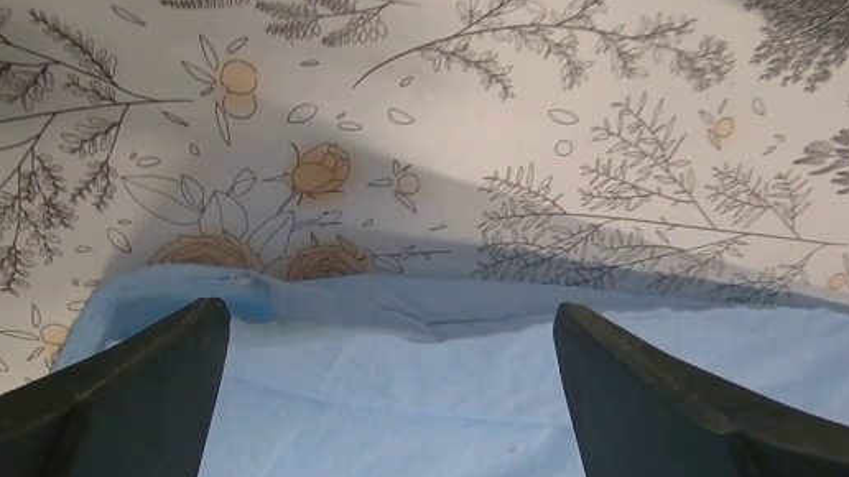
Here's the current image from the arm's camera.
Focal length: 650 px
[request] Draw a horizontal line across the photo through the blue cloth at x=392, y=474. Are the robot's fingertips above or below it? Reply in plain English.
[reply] In the photo, the robot's fingertips are above the blue cloth at x=392, y=474.
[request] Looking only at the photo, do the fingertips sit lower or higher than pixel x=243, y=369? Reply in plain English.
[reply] In the photo, the fingertips appear higher than pixel x=243, y=369.
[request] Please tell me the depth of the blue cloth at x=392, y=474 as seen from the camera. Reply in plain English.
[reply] Somewhere near 27.2 centimeters.
